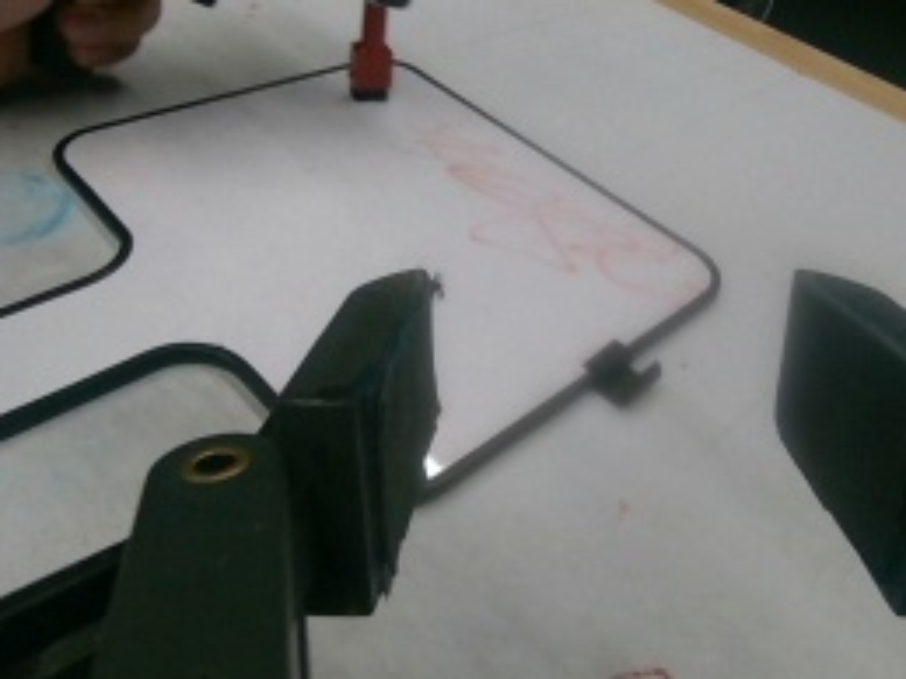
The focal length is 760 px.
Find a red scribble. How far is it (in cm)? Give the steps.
Location: (547, 229)
Opposite edges: (452, 177), (685, 298)
Size in pixels = sqrt((685 - 452)^2 + (298 - 177)^2) = 263 px
True size: about 10.3 cm
Depth = focal length * true size / size in pixels = 760 * 10.3 / 263 = 29.8 cm
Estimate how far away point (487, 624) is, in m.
0.17
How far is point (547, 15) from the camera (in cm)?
44.5
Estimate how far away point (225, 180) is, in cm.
27.3
